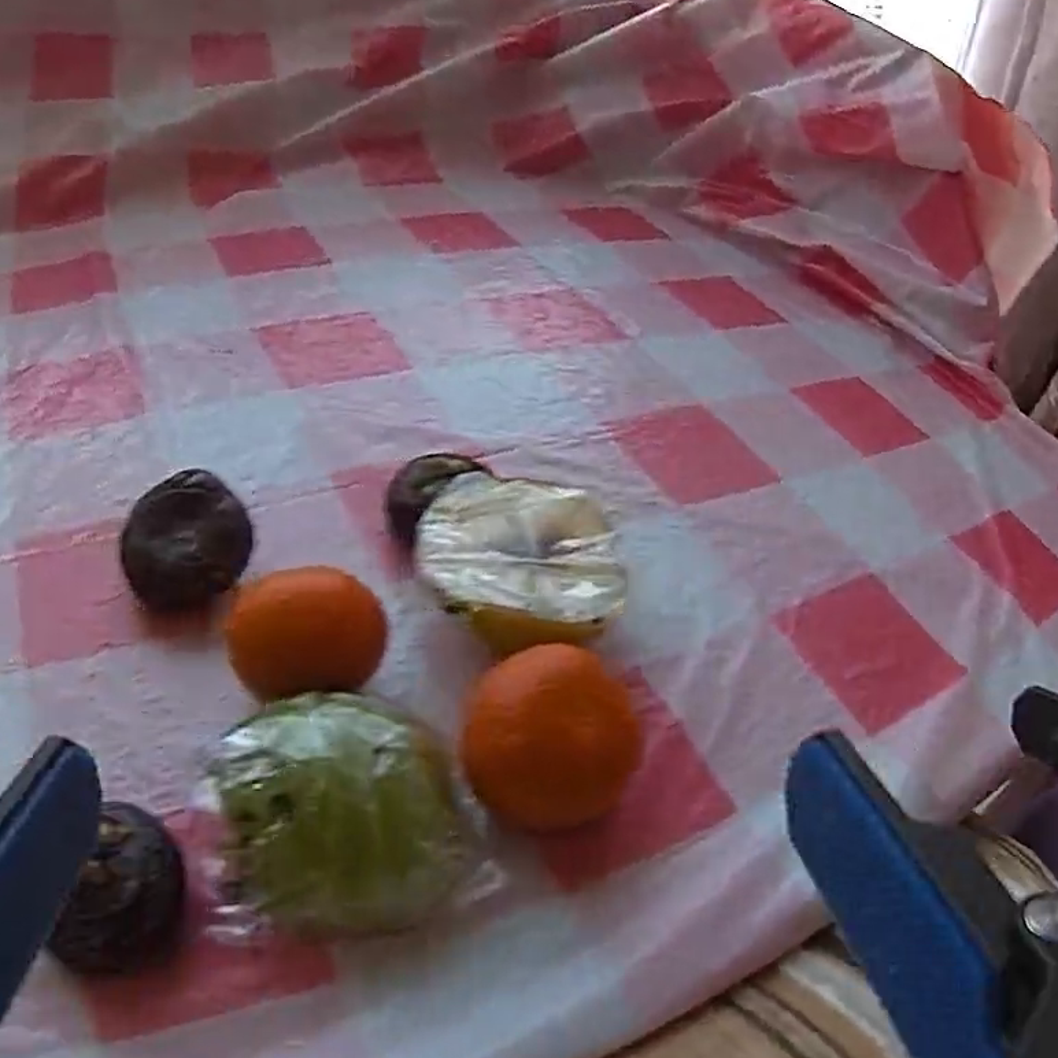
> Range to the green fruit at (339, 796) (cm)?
16.5 cm.
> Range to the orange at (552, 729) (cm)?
18.2 cm.
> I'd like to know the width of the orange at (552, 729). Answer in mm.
42 mm.
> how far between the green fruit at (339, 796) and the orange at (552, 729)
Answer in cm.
5.0 cm.
